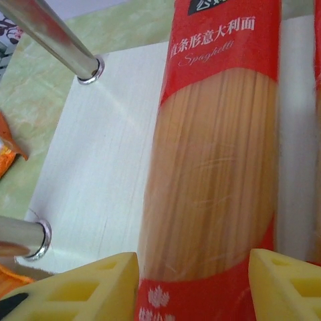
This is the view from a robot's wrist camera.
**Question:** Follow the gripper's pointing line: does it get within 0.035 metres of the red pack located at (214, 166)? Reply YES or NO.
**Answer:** YES

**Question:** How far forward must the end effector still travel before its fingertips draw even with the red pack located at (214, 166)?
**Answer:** 0.049 metres

